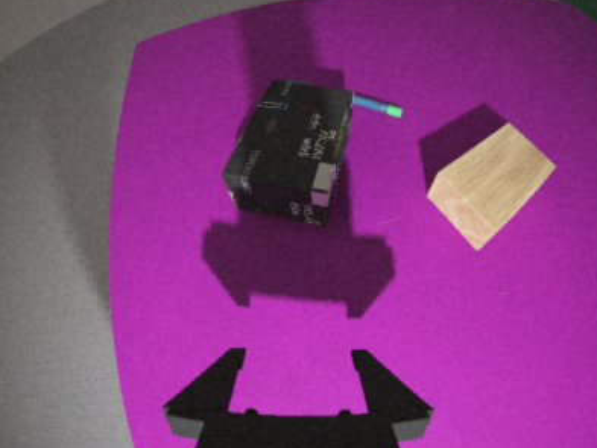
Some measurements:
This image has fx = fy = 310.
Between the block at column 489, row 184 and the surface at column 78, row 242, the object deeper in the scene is the surface at column 78, row 242.
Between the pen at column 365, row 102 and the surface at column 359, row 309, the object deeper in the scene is the pen at column 365, row 102.
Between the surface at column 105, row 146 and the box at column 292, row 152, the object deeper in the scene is the surface at column 105, row 146.
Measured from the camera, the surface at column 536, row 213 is 21.1 cm away.
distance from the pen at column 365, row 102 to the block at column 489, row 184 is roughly 14.1 cm
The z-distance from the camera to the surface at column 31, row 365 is 84.9 cm.
